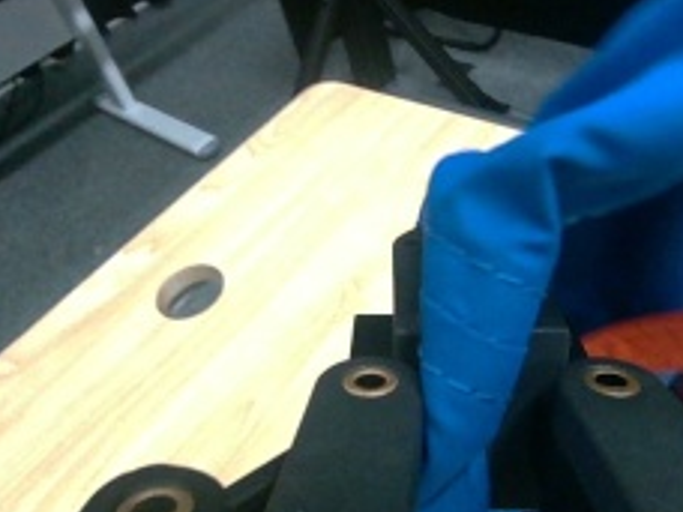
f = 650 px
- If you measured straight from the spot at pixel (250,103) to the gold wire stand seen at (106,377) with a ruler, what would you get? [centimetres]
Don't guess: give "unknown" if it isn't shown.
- unknown
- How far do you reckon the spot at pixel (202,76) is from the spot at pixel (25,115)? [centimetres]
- 53 centimetres
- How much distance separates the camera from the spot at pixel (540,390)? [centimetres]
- 8 centimetres
